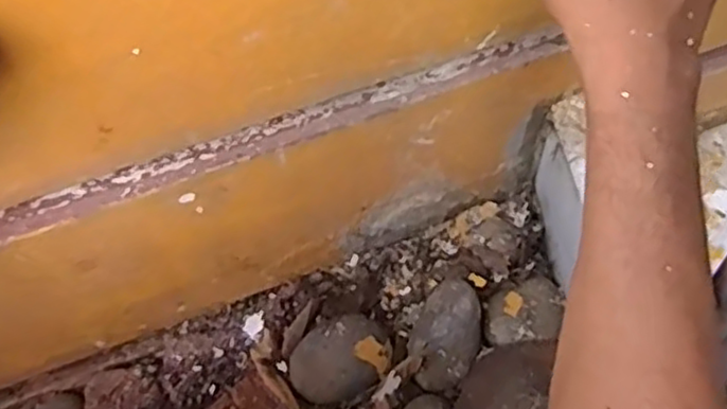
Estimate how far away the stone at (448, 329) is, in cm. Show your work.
Edge pixels: (472, 287), (421, 388)
Physical span ≈ 12.3 cm
Apparent span = √((472 − 421)² + (388 − 287)²) = 113 px
Focal length ≈ 730 px
Distance = focal length × physical span / apparent span = 730 × 12.3 / 113 = 79.5 cm
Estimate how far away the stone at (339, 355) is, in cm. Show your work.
Edge pixels: (288, 360), (389, 360)
Physical span ≈ 10.6 cm
Apparent span = 389 − 288 = 101 px
Distance = focal length × physical span / apparent span = 730 × 10.6 / 101 = 76.6 cm
